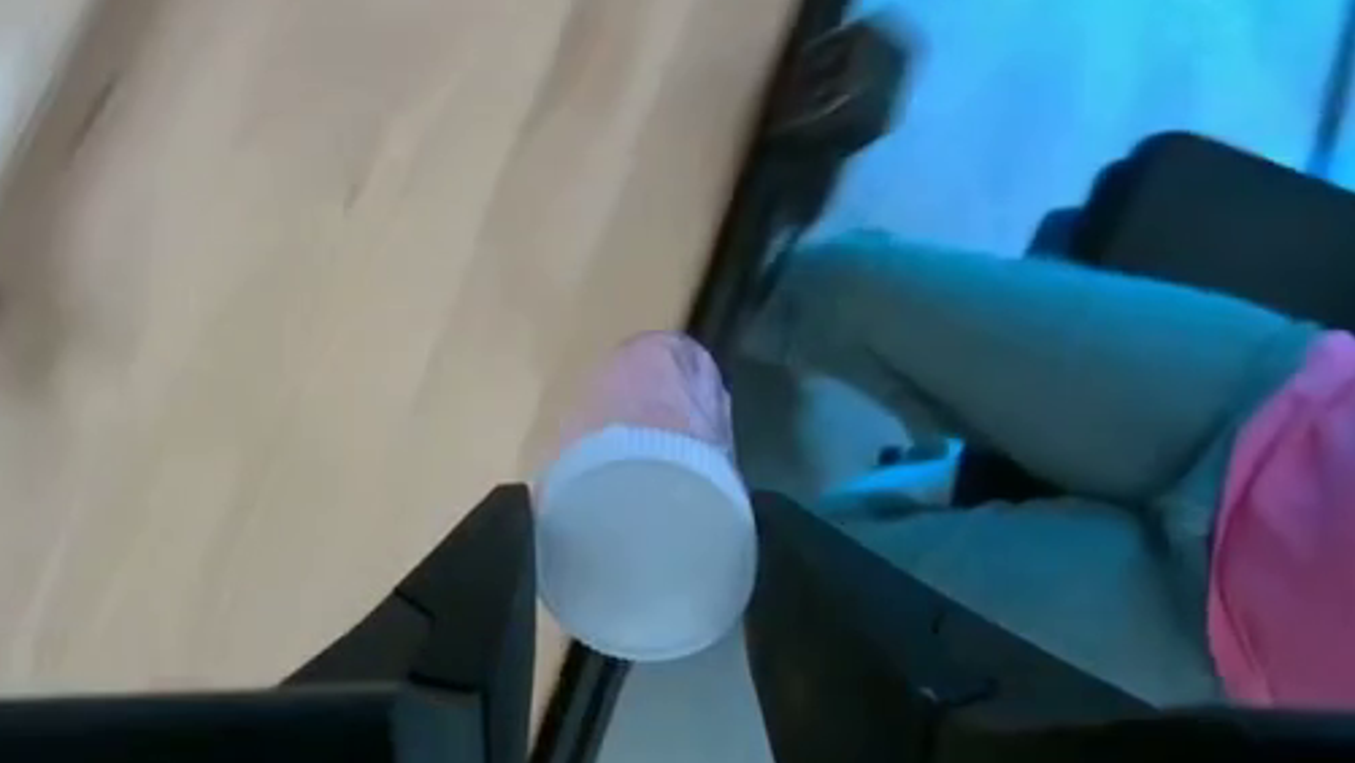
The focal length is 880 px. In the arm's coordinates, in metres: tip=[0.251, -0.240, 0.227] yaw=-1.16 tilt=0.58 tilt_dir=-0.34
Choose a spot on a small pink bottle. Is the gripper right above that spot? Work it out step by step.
Small pink bottle: pixel (647, 439)
Where the gripper would land: (648, 544)
Offset right in the picture ≈ -0.007 m
Offset up in the picture ≈ 0.013 m
Picture right, in the arm's axes = (cos(yaw), sin(yaw)) = (cos(-1.16), sin(-1.16)) = (0.399, -0.917)
Picture up, in the arm's axes = (-sin(yaw), cos(yaw)) = (0.917, 0.399)
Move = offset right * picture right + offset up * picture up = -0.007 * (0.399, -0.917) + 0.013 * (0.917, 0.399) = (0.009, 0.012) m
New position = tip + move = (0.251, -0.240) + (0.009, 0.012) = (0.260, -0.228) m
Length of the move = sqrt(0.009^2 + 0.012^2) = 0.015 m
Lined up (within 0.02 m)? 0.015 < 0.02, so yes
